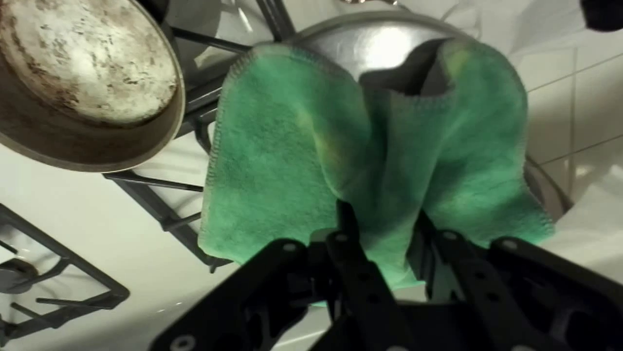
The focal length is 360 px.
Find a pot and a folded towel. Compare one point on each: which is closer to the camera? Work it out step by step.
Pot: at (92, 146), depth ≈ 32.4 cm
Folded towel: at (272, 160), depth ≈ 15.2 cm
Depths: 15.2 < 32.4
Closer: folded towel
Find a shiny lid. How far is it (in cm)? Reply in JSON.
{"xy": [340, 46], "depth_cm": 14.0}
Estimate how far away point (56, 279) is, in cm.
54.5
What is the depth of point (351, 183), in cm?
14.4
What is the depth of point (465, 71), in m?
0.131
